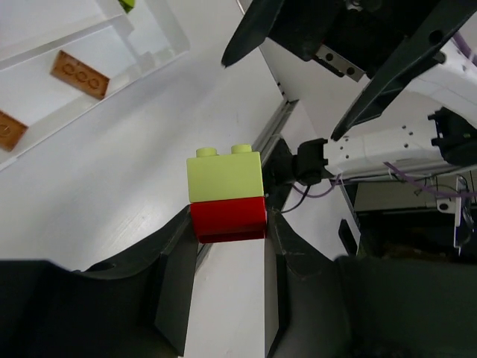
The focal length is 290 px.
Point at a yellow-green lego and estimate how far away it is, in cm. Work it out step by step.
Pixel: (227, 177)
Edges: (187, 176), (261, 169)
Span in pixels = sqrt((261 - 187)^2 + (176 - 169)^2) = 74 px
Real span ≈ 3.2 cm
Distance from the camera = focal length * real span / span in pixels = 290 * 3.2 / 74 = 12.5 cm
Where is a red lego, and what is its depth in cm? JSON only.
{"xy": [235, 219], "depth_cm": 12.8}
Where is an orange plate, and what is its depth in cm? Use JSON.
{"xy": [68, 70], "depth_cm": 35.8}
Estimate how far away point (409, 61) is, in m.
0.17
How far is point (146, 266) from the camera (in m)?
0.07
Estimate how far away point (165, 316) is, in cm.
8.6
